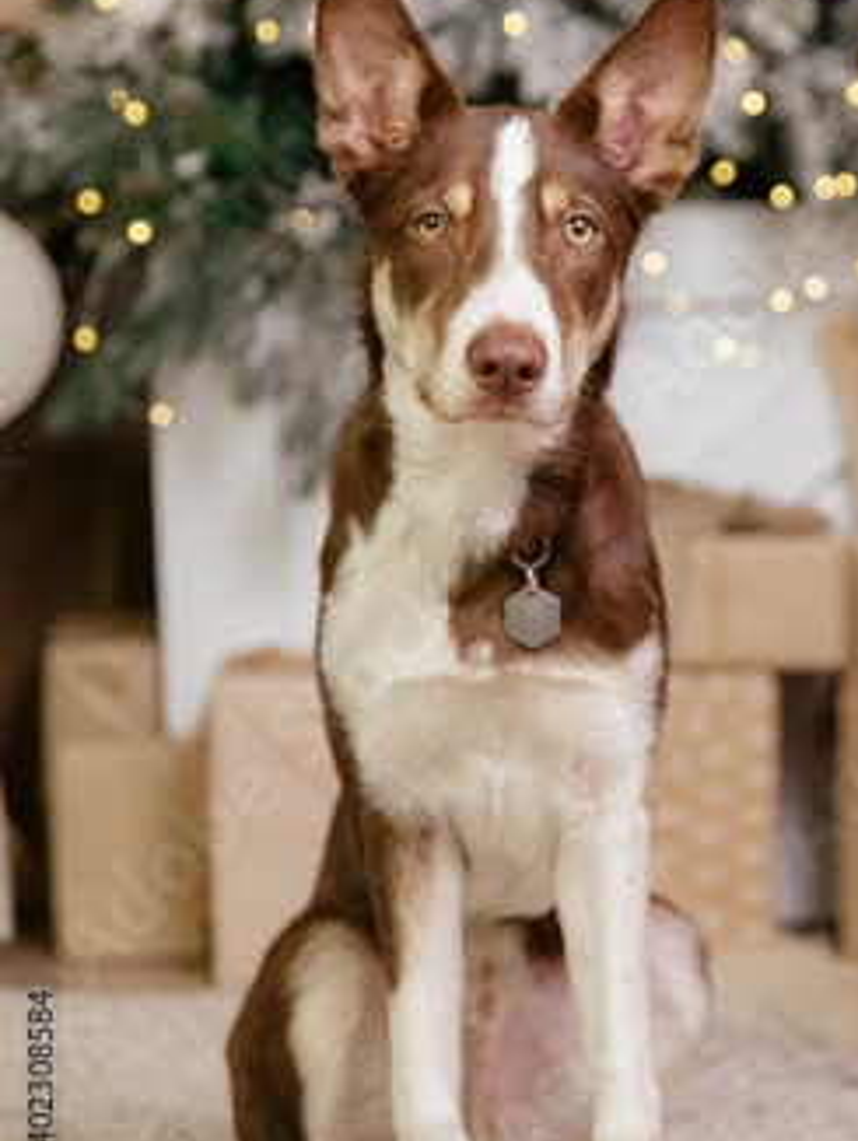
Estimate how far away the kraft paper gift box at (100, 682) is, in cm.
328.9
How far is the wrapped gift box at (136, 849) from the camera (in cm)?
318.9
